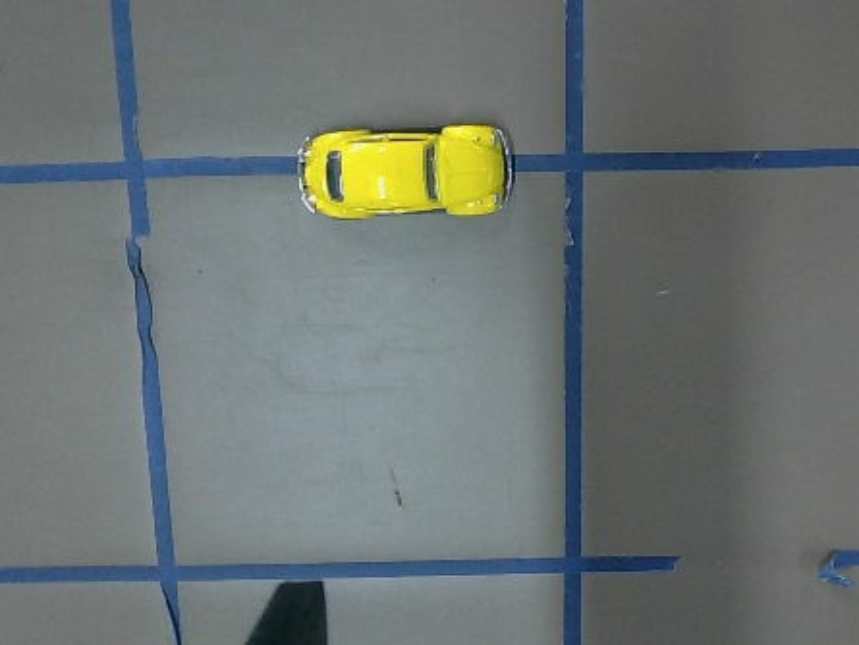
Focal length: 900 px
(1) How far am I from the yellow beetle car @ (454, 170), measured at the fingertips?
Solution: 0.330 m
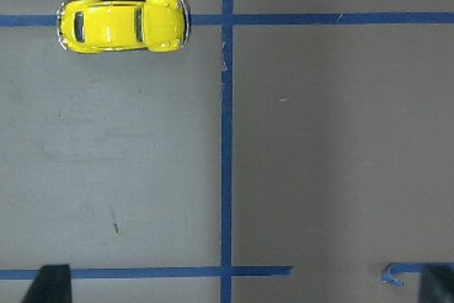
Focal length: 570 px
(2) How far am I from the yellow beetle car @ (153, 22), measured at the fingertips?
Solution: 0.337 m
